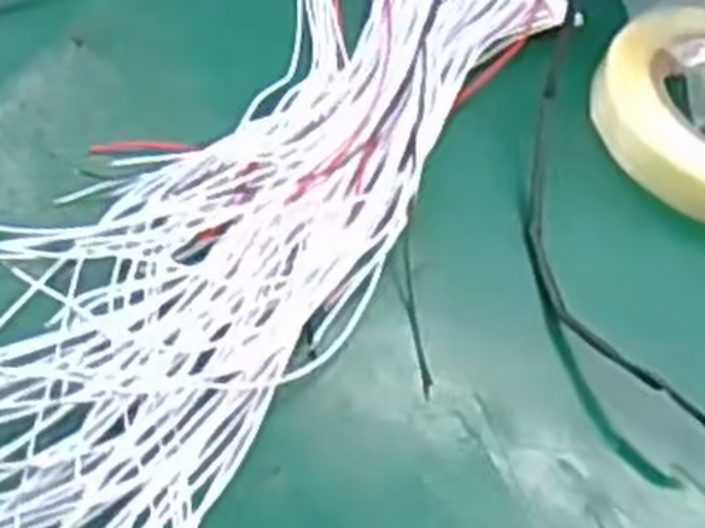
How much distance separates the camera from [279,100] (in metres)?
0.46

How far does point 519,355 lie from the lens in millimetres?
420

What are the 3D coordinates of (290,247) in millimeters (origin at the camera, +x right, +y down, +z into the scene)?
(-23, -6, 409)

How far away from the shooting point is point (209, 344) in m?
0.38

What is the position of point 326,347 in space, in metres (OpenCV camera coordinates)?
(-0.010, 0.028, 0.396)

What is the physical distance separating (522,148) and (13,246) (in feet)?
0.69

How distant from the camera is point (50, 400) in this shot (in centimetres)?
34.7

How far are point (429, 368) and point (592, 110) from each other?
0.524ft

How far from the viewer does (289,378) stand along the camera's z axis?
1.262 ft

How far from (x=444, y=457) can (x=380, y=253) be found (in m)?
0.08

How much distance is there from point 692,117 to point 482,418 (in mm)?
173

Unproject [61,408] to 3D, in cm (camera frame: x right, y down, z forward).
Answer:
(-9.1, 4.6, 34.6)

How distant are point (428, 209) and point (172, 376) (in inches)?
5.10

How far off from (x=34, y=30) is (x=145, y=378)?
7.42 inches

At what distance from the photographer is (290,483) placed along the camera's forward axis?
0.36m

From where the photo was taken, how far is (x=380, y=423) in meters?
0.39

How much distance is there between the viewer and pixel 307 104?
455 mm

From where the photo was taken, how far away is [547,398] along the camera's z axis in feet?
1.35
